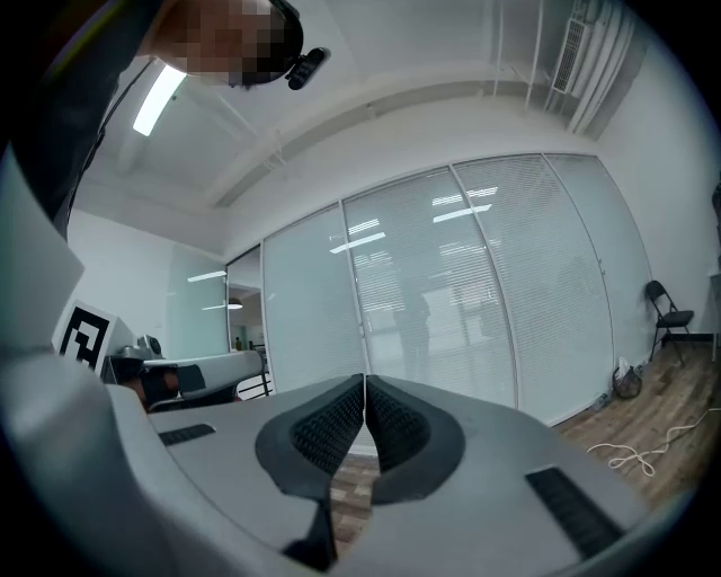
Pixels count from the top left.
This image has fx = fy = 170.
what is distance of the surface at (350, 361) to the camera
1.26 m
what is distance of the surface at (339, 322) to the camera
1.34 m
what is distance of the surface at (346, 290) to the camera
1.36 m
